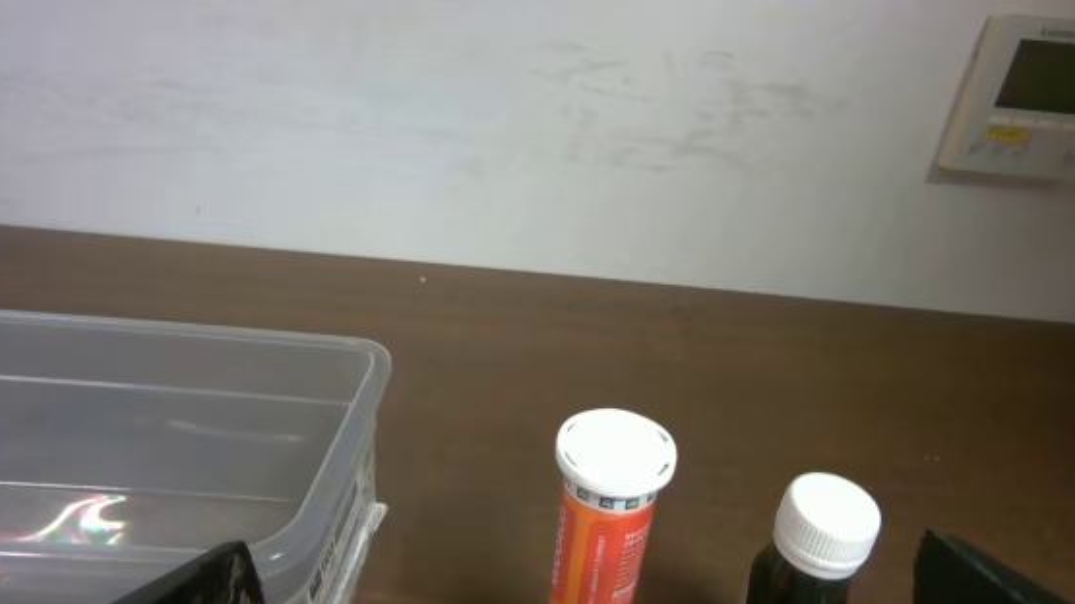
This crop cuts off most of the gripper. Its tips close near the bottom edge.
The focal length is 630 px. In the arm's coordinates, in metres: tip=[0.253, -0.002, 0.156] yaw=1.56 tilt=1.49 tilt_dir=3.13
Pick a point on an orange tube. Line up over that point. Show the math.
Orange tube: at (603, 552)
Spot straight below the gripper: below the image
Error right in the image ≈ 0.016 m
Error up in the image ≈ 0.059 m
Image right, in the arm's axes = (cos(yaw), sin(yaw)) = (cos(1.56), sin(1.56)) = (0.011, 1.000)
Image up, in the arm's axes = (-sin(yaw), cos(yaw)) = (-1.000, 0.011)
Move = error right × image right + error up × image up = 0.016 × (0.011, 1.000) + 0.059 × (-1.000, 0.011) = (-0.059, 0.017) m
Goal = tip + move = (0.253, -0.002) + (-0.059, 0.017) = (0.194, 0.015) m
Length of the move = √((-0.059)² + 0.017²) = 0.061 m
Lined up before the move (within 0.02 m)? 0.061 ≥ 0.02, so no
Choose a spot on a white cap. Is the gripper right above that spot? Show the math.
White cap: at (828, 523)
Spot straight below the gripper: below the image
Error right in the image ≈ 0.084 m
Error up in the image ≈ 0.073 m
Image right, in the arm's axes = (cos(yaw), sin(yaw)) = (cos(1.56), sin(1.56)) = (0.011, 1.000)
Image up, in the arm's axes = (-sin(yaw), cos(yaw)) = (-1.000, 0.011)
Move = error right × image right + error up × image up = 0.084 × (0.011, 1.000) + 0.073 × (-1.000, 0.011) = (-0.072, 0.085) m
Goal = tip + move = (0.253, -0.002) + (-0.072, 0.085) = (0.181, 0.083) m
Length of the move = √((-0.072)² + 0.085²) = 0.111 m
Lined up (within 0.02 m)? 0.111 ≥ 0.02, so no
